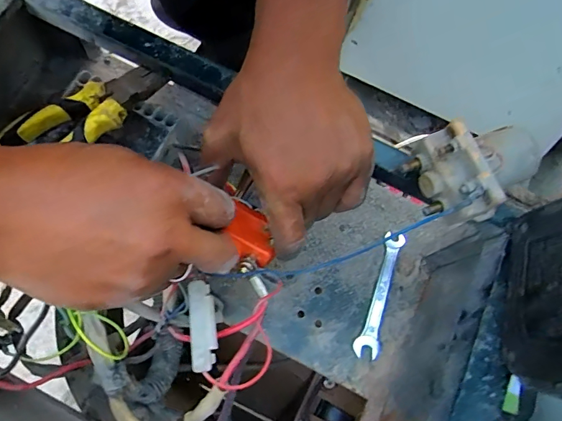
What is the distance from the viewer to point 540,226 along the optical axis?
25.8 cm

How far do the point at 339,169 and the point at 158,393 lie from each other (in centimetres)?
25.3

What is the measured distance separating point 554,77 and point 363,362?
72.6 centimetres

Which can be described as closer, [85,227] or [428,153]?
[85,227]

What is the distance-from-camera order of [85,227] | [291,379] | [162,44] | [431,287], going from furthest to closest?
[291,379], [431,287], [162,44], [85,227]

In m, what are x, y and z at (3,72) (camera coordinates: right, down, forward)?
(-0.267, -0.133, 0.399)

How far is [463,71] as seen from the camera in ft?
3.72

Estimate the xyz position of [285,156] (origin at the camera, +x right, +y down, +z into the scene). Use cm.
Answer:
(0.3, -3.2, 24.8)

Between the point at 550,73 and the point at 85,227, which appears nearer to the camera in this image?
the point at 85,227

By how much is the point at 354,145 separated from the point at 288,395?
432 millimetres

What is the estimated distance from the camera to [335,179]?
263 mm

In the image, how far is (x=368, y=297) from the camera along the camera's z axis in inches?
15.39

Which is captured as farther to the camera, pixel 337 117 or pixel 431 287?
pixel 431 287

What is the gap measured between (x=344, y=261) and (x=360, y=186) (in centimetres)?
14.0

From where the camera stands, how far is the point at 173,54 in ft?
1.00

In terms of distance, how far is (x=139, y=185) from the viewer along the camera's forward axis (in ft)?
0.64

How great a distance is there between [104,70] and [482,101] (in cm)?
94.3

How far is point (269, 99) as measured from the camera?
0.25 meters

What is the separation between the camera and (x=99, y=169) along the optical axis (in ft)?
0.64

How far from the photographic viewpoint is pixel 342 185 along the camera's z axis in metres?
0.27

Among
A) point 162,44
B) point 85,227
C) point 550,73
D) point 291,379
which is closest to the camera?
point 85,227

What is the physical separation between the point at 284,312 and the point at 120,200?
228 mm

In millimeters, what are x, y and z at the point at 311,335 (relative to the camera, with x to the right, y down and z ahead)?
(28, 113, 379)
